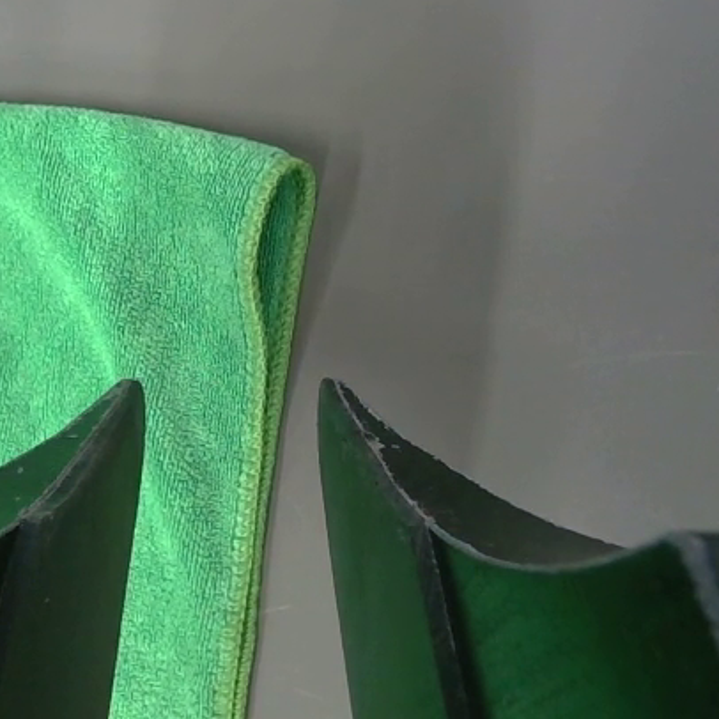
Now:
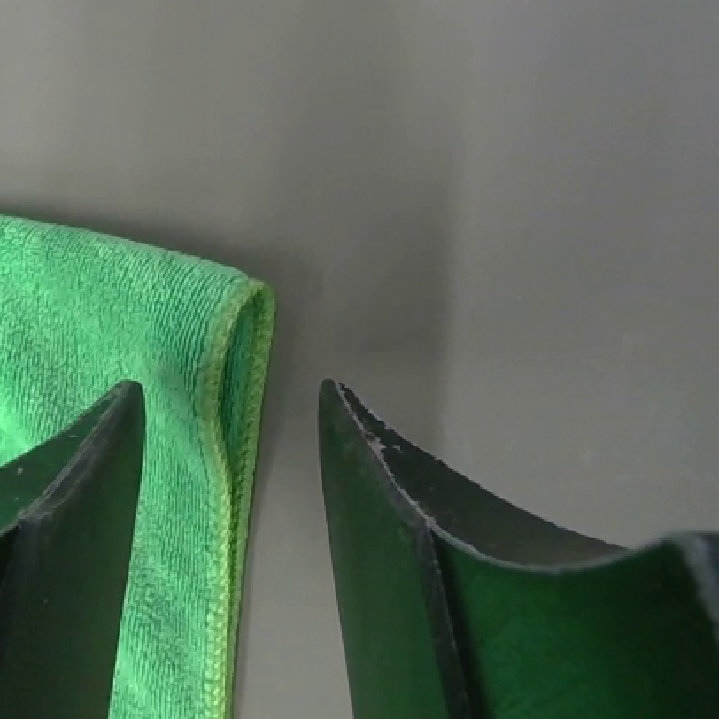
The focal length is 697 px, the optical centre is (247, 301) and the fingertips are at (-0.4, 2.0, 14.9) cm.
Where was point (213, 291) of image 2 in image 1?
[256, 163]
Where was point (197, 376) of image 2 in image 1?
[238, 238]
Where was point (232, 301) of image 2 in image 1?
[272, 171]
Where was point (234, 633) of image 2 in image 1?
[266, 494]
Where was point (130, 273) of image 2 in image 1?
[184, 150]
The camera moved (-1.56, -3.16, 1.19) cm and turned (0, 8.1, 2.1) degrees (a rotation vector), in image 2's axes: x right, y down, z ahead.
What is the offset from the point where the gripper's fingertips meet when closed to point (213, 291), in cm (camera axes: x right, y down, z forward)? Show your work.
In image 1: (256, 163)
Lens distortion: small
Without the rotation = (256, 163) rotated by (0, -8.1, -2.1) degrees = (152, 163)
Parallax in y = 163 − 291 = -128 px
Pixels from centre = 163 − 301 = -138 px
Depth = (focal length × move down − pixels from centre × move ahead) ÷ parallax = (697 × (-3.16) − (-138) × 1.19) ÷ (-128) = (-2202.52 − (-164.22)) ÷ (-128) = -2038.3 ÷ (-128) = 15.9 cm
Right of the camera = (x − centre x) × depth ÷ focal length = (213 − 247) × 15.9 ÷ 697 = -0.8 cm
Down from the camera = (y − centre y) × depth ÷ focal length = (291 − 301) × 15.9 ÷ 697 = -0.2 cm
Offset = (right, down, depth) − fingertips = (-0.8, -0.2, 15.9) − (-0.4, 2.0, 14.9) = (-0.4, -2.2, 1.0) cm
Would the fingertips close on that exact spot? no
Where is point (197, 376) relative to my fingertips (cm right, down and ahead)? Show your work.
In image 1: (238, 238)
Lens distortion: small
Without the rotation = (238, 238) rotated by (0, -8.1, -2.1) degrees = (136, 239)
Parallax in y = 239 − 376 = -137 px
Pixels from centre = 239 − 301 = -62 px
Depth = (focal length × move down − pixels from centre × move ahead) ÷ parallax = (697 × (-3.16) − (-62) × 1.19) ÷ (-137) = (-2202.52 − (-73.78)) ÷ (-137) = -2128.74 ÷ (-137) = 15.5 cm
Right of the camera = (x − centre x) × depth ÷ focal length = (197 − 247) × 15.5 ÷ 697 = -1.1 cm
Down from the camera = (y − centre y) × depth ÷ focal length = (376 − 301) × 15.5 ÷ 697 = 1.7 cm
Offset = (right, down, depth) − fingertips = (-1.1, 1.7, 15.5) − (-0.4, 2.0, 14.9) = (-0.7, -0.3, 0.6) cm
Would the fingertips close on that exact spot? maybe
